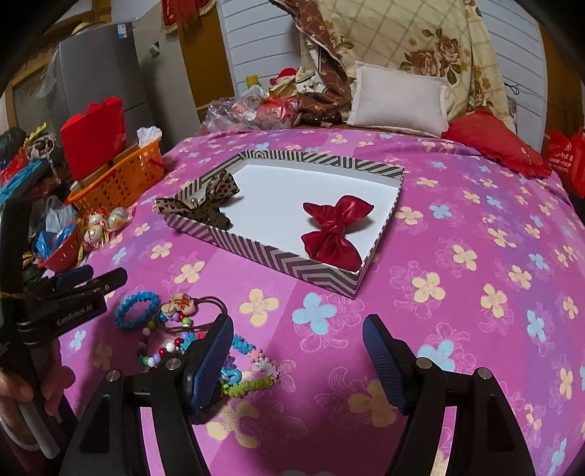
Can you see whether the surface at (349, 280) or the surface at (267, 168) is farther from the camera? The surface at (267, 168).
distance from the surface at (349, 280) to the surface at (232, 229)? About 187 mm.
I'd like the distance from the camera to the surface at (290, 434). About 127 mm.
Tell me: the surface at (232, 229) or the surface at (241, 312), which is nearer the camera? The surface at (241, 312).
